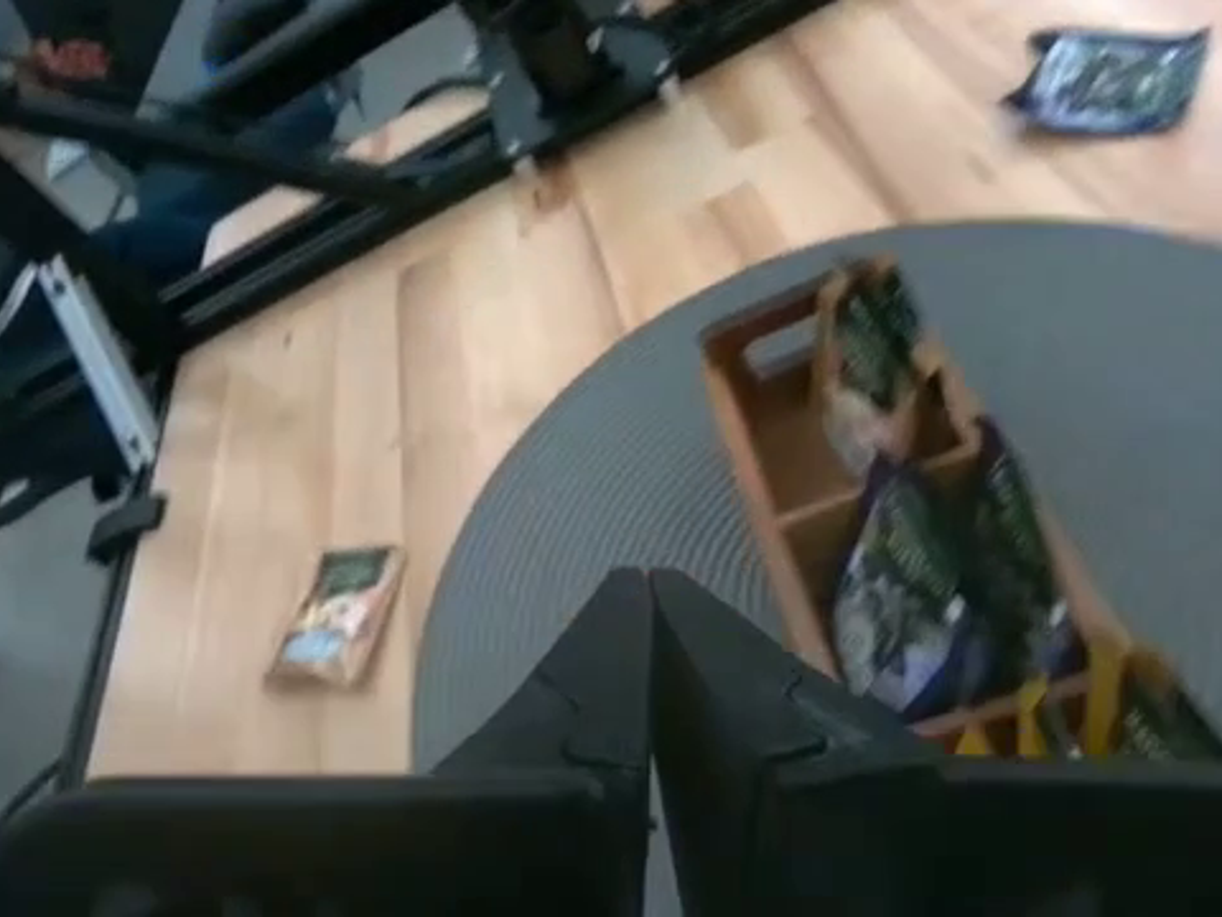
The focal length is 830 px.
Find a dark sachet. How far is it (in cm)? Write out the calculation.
Pixel: (910, 645)
Opposite edges: (866, 490), (929, 715)
Size in pixels = √((929 − 866)² + (715 − 490)²) = 234 px
Actual size ≈ 6.8 cm
Distance from the camera = focal length × actual size / size in pixels = 830 × 6.8 / 234 = 24.1 cm
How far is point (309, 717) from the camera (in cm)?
37.3
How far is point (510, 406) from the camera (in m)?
0.435
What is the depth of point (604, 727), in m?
0.064
